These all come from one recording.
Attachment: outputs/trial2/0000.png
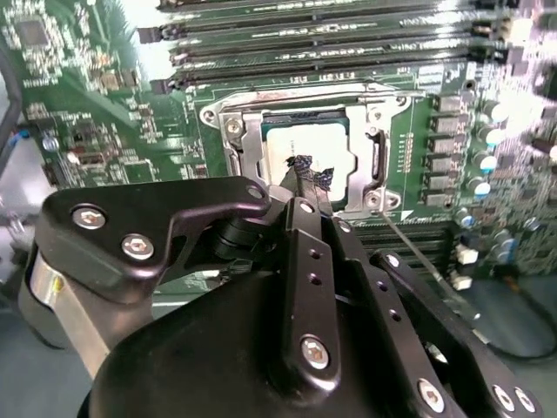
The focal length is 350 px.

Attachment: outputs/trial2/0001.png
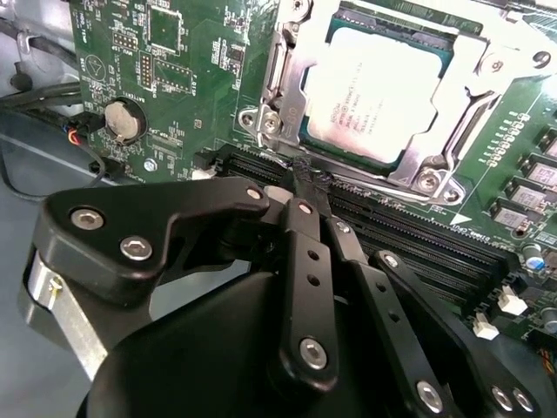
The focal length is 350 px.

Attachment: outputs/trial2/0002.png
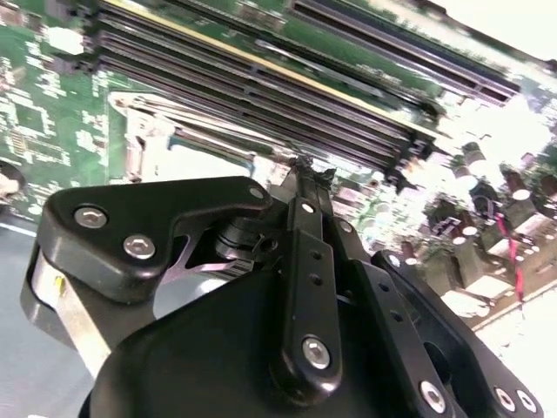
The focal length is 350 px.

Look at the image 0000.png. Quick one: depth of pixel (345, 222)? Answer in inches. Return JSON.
{"answer_in": 5.2}
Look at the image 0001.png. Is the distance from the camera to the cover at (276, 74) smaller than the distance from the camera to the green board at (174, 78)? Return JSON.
{"answer": true}
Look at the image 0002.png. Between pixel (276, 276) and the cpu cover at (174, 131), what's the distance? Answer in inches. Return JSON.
{"answer_in": 3.9}
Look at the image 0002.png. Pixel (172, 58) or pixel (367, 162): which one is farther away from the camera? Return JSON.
{"answer": "pixel (367, 162)"}
